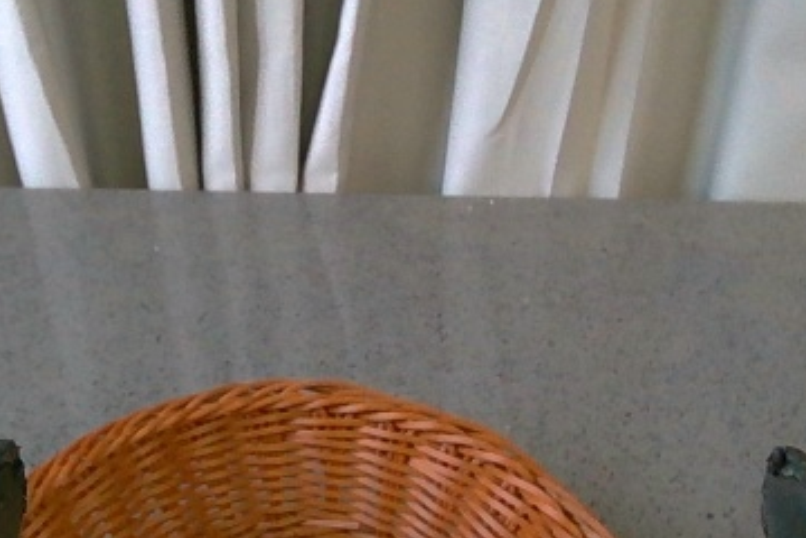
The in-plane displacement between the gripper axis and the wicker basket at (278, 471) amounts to 1.0 inches to the left and 7.2 inches down.
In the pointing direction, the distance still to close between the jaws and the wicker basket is 7.8 inches.
